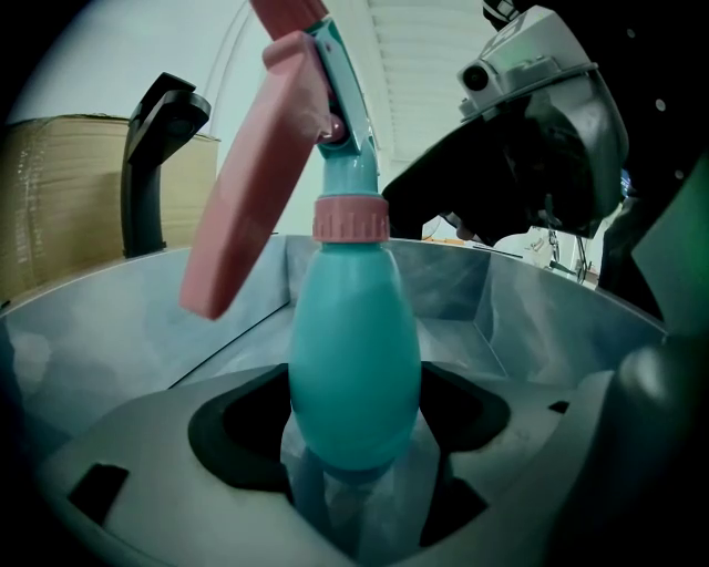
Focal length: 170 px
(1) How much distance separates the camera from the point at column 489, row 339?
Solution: around 19.5 cm
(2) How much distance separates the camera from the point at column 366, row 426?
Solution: around 5.9 cm
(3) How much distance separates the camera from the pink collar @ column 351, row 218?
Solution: around 5.7 cm
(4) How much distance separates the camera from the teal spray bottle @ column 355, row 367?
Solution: around 5.6 cm
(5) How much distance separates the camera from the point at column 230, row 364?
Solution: around 16.1 cm
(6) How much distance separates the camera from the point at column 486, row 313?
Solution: around 21.1 cm
